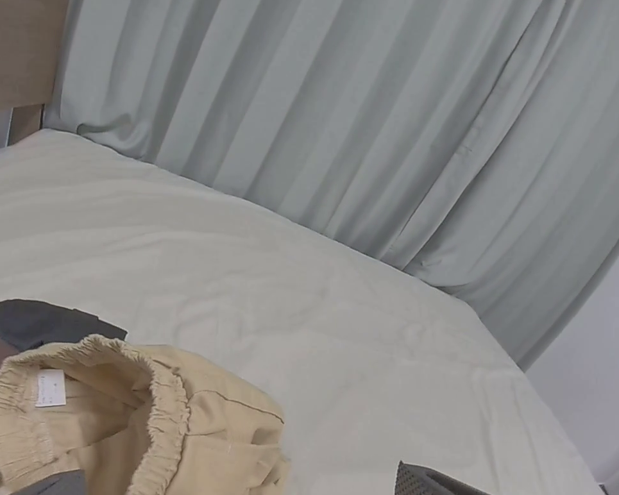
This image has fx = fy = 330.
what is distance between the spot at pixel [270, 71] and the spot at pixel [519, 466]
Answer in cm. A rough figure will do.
Somewhere around 123 centimetres.
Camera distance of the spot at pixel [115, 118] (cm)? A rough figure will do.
About 92 centimetres.
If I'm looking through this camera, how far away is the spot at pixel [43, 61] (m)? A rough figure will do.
Looks like 0.71 metres.
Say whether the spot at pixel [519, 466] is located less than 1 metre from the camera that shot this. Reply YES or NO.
YES
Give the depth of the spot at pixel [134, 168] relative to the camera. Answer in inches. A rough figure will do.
I'd say 35 inches.
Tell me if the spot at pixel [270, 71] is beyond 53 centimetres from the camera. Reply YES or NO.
YES
